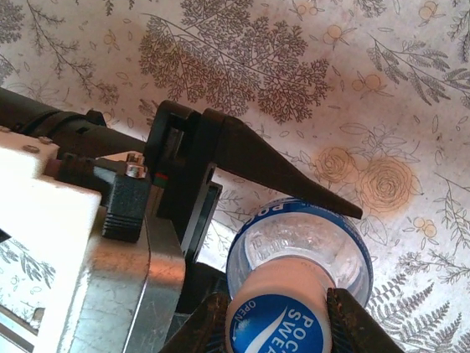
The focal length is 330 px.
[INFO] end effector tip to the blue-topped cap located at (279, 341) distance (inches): 0.4
